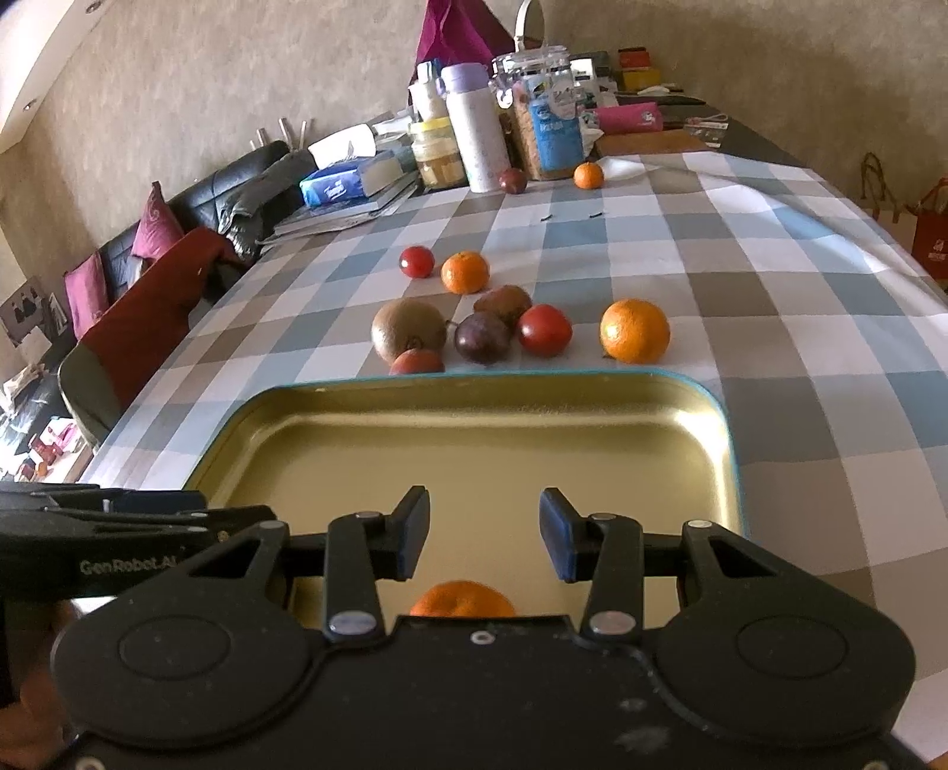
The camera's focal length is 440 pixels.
Please identify which of the gold tray and the large orange at (466,273) is nearest the camera. Answer: the gold tray
Looking at the picture, what's the actual width of the tomato at (544,332)? Answer: around 0.035 m
What would you say the width of the large orange at (466,273) is? Answer: around 0.042 m
What's the distance to the tomato at (544,332) from the camera position? Answer: around 0.283 m
